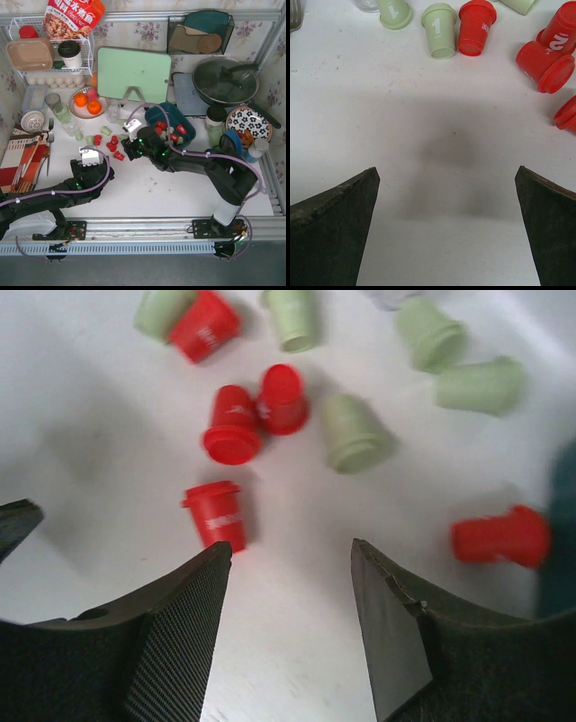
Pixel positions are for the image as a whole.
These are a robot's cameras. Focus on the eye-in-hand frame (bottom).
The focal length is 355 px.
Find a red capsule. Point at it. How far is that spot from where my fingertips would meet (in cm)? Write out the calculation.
Where the fingertips would meet: at (277, 551), depth ≈ 14.9 cm
Red capsule: at (216, 515), depth ≈ 20.0 cm
Forward = object depth − fingertip depth = 20.0 − 14.9 = 5.1 cm
Right of the fingertips ≈ -3.6 cm
Down from the fingertips ≈ -1.4 cm
Total distance = √(forward² + right² + down²) = √(5.1² + (-3.6)² + (-1.4)²) = 6.4 cm
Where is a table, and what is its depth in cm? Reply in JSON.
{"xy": [288, 546], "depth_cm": 22.5}
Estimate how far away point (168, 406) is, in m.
0.24
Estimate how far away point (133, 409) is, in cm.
24.5
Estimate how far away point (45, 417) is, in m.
0.25
